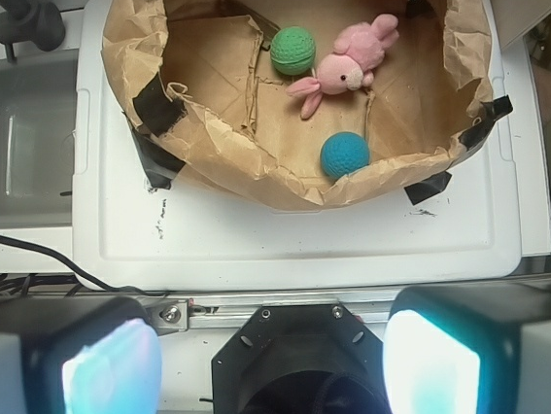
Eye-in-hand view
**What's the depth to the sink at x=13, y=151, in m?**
Measured from the camera, the sink at x=13, y=151 is 0.364 meters away.

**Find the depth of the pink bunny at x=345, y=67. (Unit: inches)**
The distance between the lens and the pink bunny at x=345, y=67 is 10.4 inches.

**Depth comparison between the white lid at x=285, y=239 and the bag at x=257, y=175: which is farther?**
Between the white lid at x=285, y=239 and the bag at x=257, y=175, the more distant from the lens is the white lid.

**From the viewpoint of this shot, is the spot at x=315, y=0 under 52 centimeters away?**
Yes.

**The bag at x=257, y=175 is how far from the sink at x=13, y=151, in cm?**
The vector from the sink at x=13, y=151 to the bag at x=257, y=175 has a length of 37.5 centimeters.

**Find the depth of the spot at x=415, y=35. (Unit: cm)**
The camera sees the spot at x=415, y=35 at a depth of 29.4 centimeters.

